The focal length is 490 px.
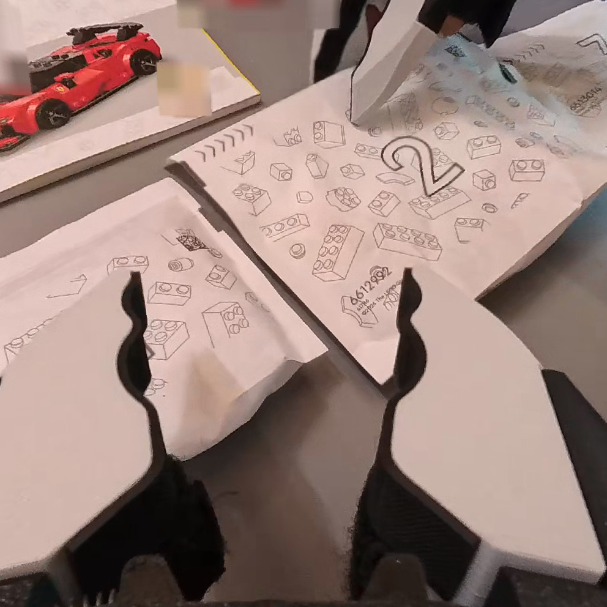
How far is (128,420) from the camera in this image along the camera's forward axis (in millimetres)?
79

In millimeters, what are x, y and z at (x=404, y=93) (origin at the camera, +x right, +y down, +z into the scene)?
(55, -118, 279)

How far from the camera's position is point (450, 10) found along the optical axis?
0.225m

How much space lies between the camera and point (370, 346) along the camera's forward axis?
0.682 ft

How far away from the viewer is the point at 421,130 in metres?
0.269

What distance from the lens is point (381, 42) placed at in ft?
0.779

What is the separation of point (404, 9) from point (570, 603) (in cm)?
24.1

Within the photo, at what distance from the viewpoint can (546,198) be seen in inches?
9.69

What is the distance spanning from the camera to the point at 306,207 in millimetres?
231

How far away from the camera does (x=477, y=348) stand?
9.7 centimetres

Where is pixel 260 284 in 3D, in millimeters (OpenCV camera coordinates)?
(-19, -8, 212)

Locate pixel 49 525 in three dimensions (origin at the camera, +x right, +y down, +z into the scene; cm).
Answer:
(-3.4, 2.9, 6.4)

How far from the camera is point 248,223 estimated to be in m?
0.225
